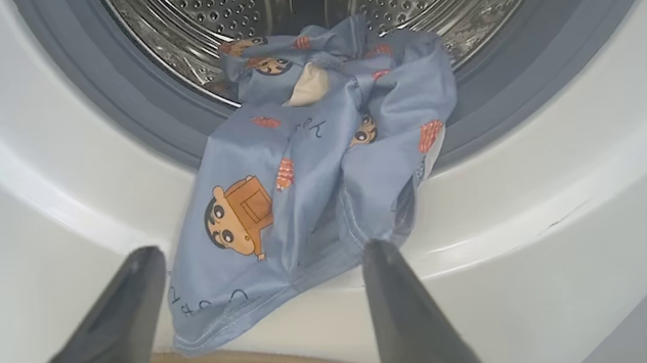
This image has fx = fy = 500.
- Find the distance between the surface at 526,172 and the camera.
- 0.33 m.
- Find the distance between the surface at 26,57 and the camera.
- 0.26 m.
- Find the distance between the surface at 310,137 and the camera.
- 0.30 m.
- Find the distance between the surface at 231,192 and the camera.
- 0.30 m.
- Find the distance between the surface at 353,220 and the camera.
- 0.28 m.
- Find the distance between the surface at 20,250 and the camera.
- 0.32 m.
